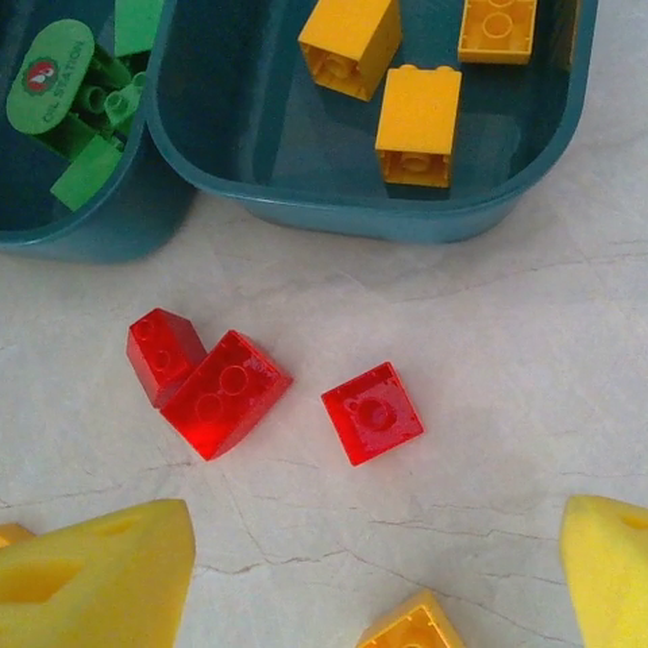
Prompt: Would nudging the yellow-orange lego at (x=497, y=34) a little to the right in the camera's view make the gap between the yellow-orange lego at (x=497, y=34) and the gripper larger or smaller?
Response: Larger.

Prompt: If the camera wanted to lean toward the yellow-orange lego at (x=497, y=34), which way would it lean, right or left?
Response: Right.

